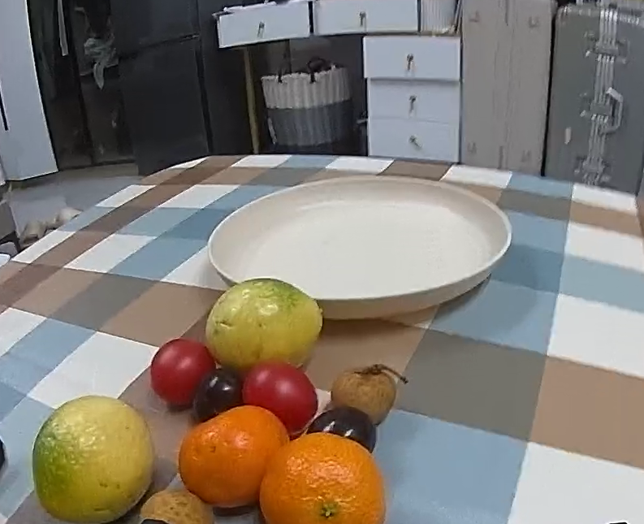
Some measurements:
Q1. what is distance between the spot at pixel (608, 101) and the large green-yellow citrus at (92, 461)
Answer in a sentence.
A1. As the crow flies, the spot at pixel (608, 101) to the large green-yellow citrus at (92, 461) is 1.672 m.

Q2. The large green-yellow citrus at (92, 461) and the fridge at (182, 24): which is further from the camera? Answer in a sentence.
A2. Between the large green-yellow citrus at (92, 461) and the fridge at (182, 24), the greater distance from the camera belongs to the fridge.

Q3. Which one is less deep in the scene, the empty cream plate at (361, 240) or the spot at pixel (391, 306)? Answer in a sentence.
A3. Checking the empty cream plate at (361, 240) against the spot at pixel (391, 306), the one with less depth is the spot at pixel (391, 306).

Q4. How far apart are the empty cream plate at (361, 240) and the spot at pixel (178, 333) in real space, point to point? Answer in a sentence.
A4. The direct distance between the empty cream plate at (361, 240) and the spot at pixel (178, 333) works out to 0.148 m.

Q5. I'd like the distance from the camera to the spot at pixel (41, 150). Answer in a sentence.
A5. The range from the camera to the spot at pixel (41, 150) is 2.800 m.

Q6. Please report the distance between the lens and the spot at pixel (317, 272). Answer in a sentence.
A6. The camera is separated from the spot at pixel (317, 272) by 0.325 m.

